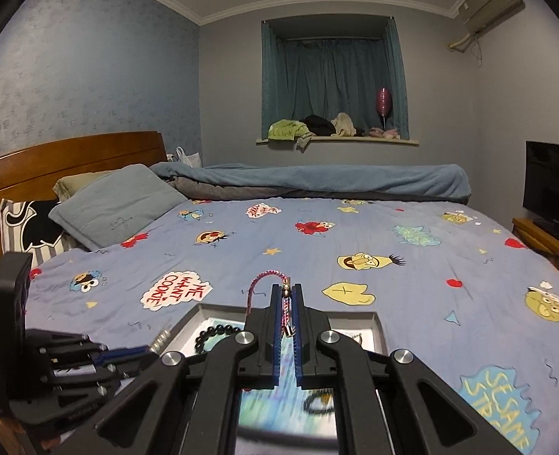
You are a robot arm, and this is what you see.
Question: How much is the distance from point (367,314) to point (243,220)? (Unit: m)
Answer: That's roughly 0.663 metres.

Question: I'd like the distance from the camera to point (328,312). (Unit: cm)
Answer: Approximately 32.2 centimetres.

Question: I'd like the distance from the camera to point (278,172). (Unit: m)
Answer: That's 1.207 metres.

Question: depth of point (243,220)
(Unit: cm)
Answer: It's roughly 89.6 centimetres from the lens.

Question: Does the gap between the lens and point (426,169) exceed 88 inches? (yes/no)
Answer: No.

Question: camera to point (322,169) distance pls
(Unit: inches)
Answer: Approximately 46.1 inches.

